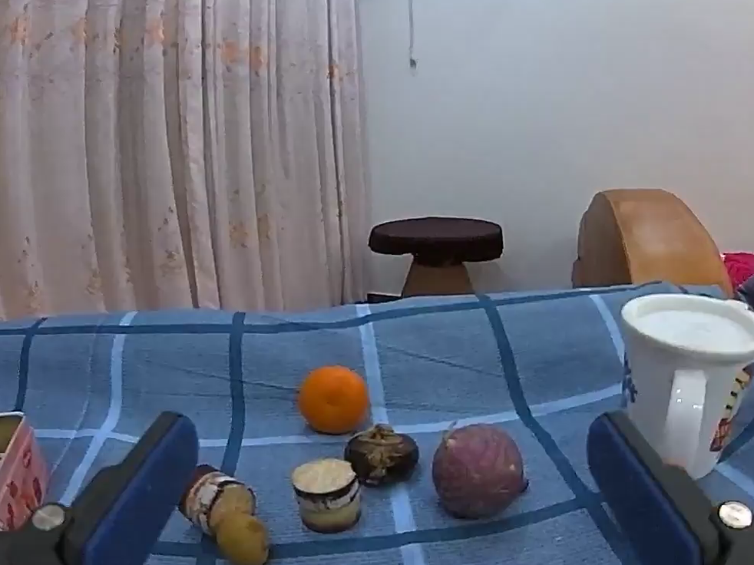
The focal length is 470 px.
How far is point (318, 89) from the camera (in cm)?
212.9
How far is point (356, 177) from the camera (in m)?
2.511
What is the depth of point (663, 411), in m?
0.224
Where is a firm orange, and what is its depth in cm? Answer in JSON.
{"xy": [333, 400], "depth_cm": 30.7}
